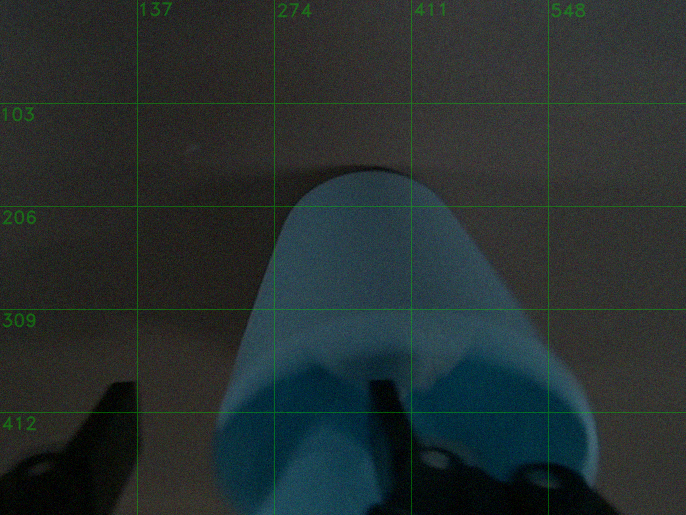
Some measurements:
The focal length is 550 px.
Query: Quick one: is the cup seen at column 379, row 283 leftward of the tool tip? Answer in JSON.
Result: {"answer": false}
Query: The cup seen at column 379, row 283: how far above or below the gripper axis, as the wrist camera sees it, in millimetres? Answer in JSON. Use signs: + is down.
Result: {"down_mm": -47}
